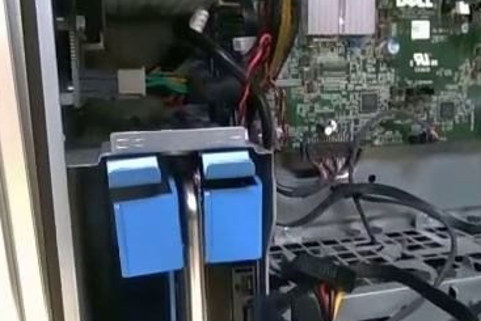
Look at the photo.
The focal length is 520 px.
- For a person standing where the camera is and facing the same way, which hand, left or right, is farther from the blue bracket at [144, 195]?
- right
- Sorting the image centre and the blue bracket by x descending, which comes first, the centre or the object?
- the centre
